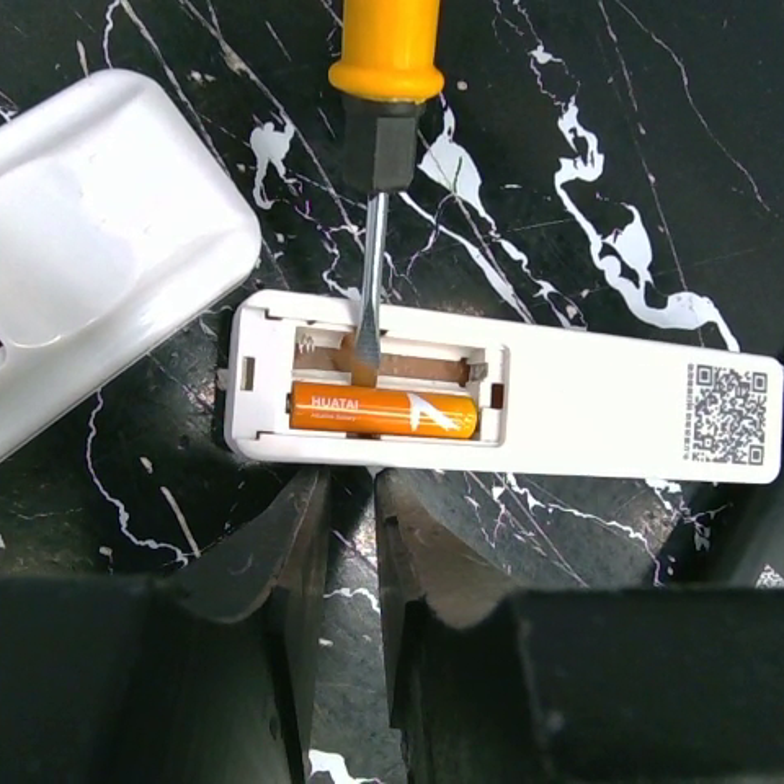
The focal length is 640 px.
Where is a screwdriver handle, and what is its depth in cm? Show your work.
Pixel: (384, 64)
Edges: (342, 52), (433, 52)
Span in pixels = 433 - 342 = 91 px
Real span: about 1.5 cm
Distance from the camera = focal length * real span / span in pixels = 640 * 1.5 / 91 = 10.5 cm
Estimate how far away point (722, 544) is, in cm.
18.9
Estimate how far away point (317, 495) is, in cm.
12.3
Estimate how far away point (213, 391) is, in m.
0.145
